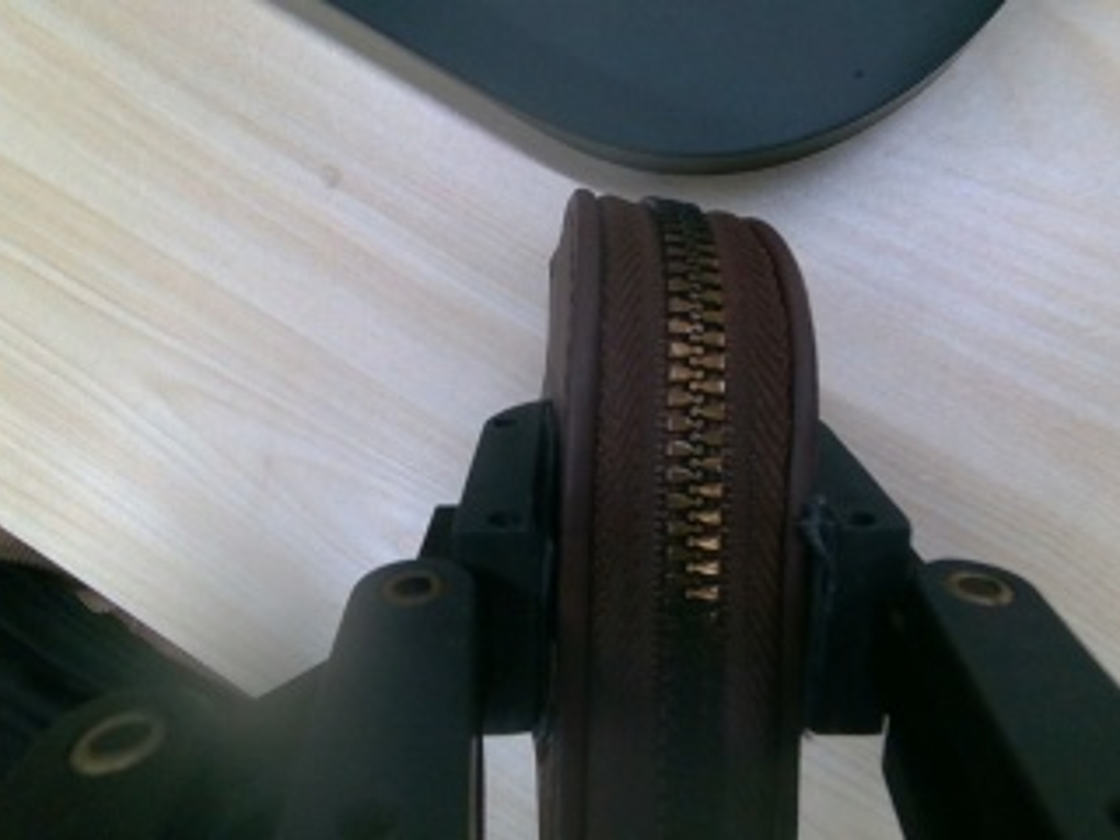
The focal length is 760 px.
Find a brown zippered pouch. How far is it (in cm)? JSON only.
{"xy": [680, 369], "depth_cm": 8.3}
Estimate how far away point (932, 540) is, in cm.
18.6
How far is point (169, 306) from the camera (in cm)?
21.9
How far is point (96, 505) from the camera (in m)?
0.23
